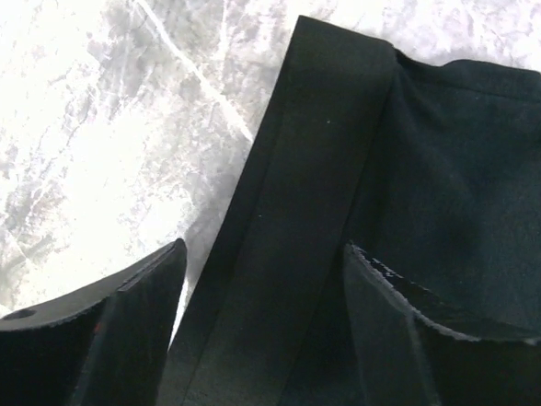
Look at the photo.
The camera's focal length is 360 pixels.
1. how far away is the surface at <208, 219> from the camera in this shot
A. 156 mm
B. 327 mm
A.
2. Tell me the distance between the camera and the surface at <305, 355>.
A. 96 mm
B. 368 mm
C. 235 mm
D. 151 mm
D.
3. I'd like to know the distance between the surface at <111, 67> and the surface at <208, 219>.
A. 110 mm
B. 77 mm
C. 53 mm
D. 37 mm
B.
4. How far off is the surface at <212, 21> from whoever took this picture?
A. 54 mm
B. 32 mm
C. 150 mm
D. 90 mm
C.
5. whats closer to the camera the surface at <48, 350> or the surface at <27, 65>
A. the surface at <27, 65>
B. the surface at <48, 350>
B.
